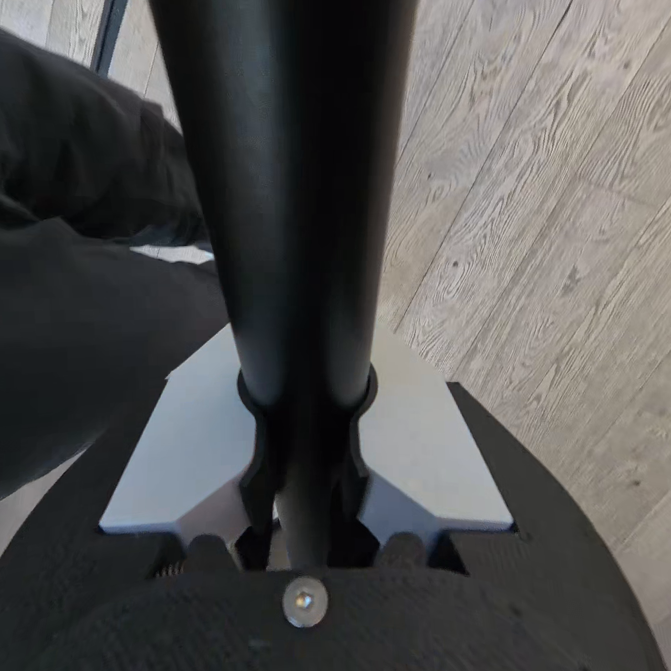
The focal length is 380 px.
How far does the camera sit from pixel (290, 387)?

3.0in

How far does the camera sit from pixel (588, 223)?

31.6in

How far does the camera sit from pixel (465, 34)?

30.7in

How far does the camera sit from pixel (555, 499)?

2.7in

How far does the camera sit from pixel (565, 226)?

31.9in

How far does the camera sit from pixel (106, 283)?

8.8in

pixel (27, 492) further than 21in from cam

yes

